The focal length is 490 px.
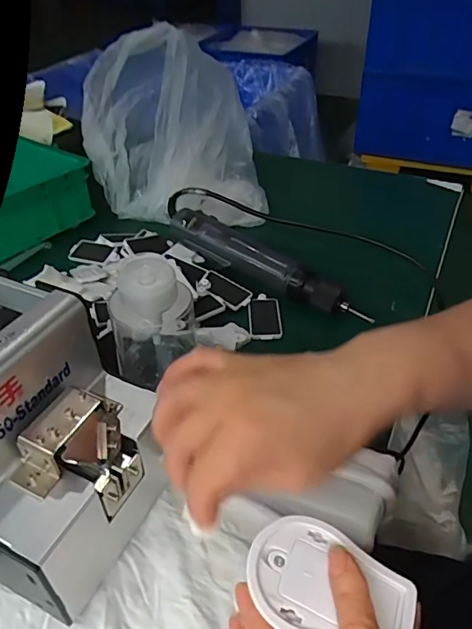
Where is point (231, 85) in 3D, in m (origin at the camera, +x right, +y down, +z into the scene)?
(-0.006, -0.289, 0.614)

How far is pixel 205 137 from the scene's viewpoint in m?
0.599

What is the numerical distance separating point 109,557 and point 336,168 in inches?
25.42

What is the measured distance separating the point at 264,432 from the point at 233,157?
485mm

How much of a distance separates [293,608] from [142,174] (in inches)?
21.43

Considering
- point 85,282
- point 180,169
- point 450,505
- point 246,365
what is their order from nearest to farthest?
point 246,365
point 85,282
point 180,169
point 450,505

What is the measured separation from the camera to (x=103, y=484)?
290mm

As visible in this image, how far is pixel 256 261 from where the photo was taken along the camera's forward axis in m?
0.533

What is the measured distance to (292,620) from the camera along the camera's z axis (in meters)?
0.250

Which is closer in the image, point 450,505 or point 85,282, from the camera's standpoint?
point 85,282

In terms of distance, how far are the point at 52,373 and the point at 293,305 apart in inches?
10.80

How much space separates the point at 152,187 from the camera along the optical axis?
2.119 ft

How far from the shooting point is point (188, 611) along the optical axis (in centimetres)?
29.5

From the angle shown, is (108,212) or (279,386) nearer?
(279,386)

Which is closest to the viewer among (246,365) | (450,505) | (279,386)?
(279,386)

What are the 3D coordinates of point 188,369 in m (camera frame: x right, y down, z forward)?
(-0.029, 0.034, 0.296)

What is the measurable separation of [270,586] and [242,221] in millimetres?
462

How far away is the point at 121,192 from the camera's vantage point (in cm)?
65.4

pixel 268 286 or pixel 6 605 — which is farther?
pixel 268 286

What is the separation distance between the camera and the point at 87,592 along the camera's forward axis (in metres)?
0.308

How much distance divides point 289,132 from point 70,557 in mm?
992

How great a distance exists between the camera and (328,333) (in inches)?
19.58

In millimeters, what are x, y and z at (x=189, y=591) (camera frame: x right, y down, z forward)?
(-29, 172, 302)
